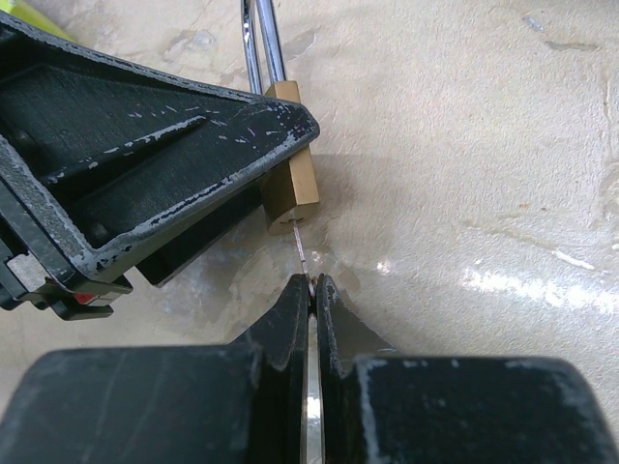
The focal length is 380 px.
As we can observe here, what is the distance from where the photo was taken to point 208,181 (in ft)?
0.359

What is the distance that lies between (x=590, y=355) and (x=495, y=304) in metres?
0.031

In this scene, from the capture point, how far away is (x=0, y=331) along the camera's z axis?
0.264 metres

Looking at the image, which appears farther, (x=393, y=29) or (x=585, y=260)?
(x=393, y=29)

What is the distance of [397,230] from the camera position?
0.159 m

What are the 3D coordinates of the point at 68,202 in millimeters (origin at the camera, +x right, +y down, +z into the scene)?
(-63, -9, 94)

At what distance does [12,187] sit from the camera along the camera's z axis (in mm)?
80

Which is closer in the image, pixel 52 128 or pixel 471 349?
pixel 52 128

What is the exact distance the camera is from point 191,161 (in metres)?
0.109

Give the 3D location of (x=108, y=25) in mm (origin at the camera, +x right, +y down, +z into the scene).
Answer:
(-168, -172, 304)

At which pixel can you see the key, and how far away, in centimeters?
(301, 253), 17.1 centimeters

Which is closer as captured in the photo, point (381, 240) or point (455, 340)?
point (455, 340)

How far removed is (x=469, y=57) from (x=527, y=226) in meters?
0.079

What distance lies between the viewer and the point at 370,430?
0.031m

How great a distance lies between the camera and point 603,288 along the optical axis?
12.4cm

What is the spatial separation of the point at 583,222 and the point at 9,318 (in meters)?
0.342

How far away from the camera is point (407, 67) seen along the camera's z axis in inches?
6.93

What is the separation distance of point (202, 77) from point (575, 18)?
0.195 m
